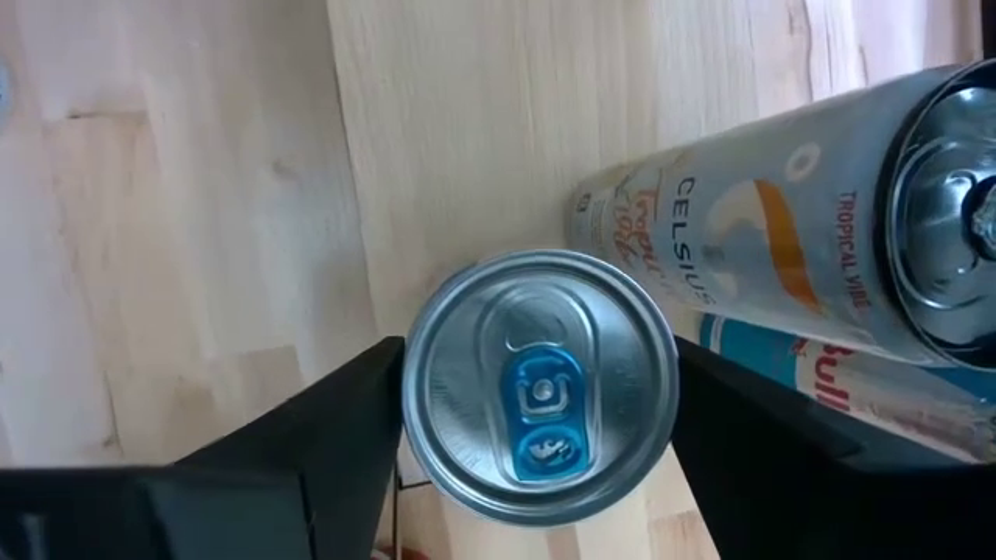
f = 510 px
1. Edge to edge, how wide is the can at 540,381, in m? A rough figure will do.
0.05
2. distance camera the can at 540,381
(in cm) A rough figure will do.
9
